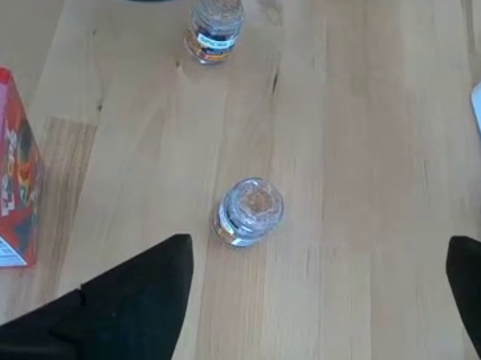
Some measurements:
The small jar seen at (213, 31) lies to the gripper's left.
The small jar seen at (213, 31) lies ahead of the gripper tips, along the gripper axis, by 261 millimetres.
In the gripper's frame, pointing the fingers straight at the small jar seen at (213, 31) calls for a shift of 66 millimetres to the left and 48 millimetres up.
